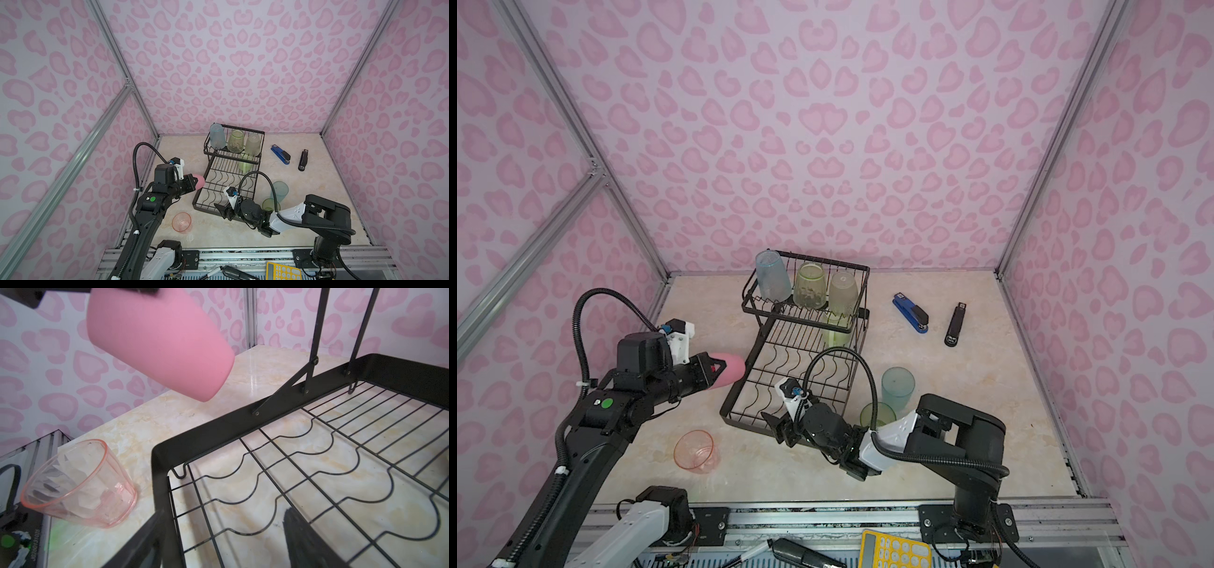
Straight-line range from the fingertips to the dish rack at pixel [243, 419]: 160 millimetres.
